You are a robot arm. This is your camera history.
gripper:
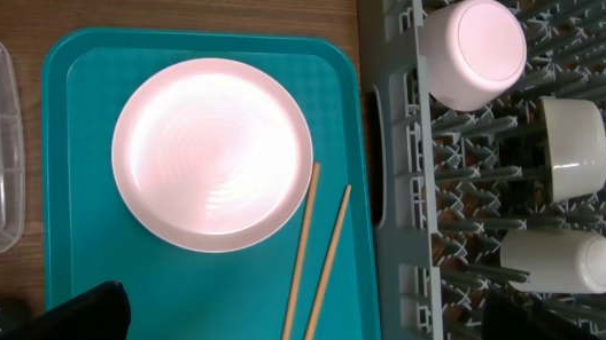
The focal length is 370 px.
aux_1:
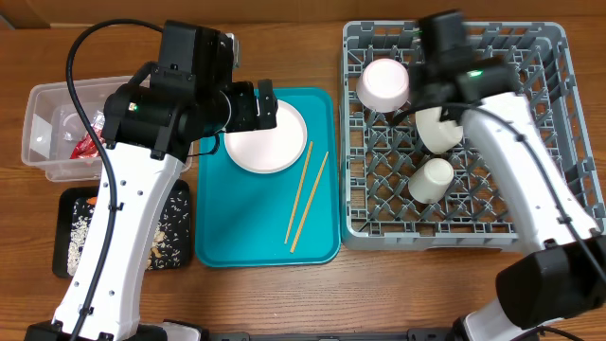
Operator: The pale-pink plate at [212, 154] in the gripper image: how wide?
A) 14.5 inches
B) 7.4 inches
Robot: B) 7.4 inches
